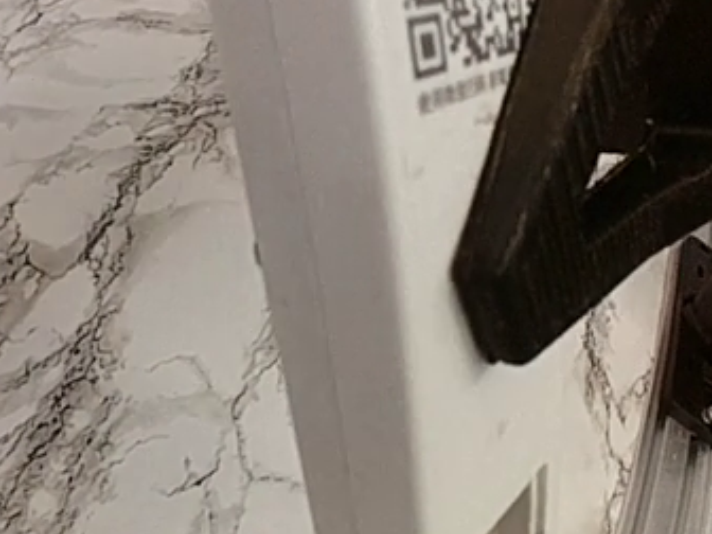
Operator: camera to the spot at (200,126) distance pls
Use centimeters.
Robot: Roughly 43.0 cm from the viewpoint.
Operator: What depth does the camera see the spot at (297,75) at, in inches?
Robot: 2.3 in from the camera.
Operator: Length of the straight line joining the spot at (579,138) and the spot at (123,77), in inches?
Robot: Estimated: 16.4 in.
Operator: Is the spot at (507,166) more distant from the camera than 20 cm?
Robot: no
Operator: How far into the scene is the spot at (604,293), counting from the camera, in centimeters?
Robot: About 8.2 cm from the camera.
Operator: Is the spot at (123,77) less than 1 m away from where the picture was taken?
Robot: yes
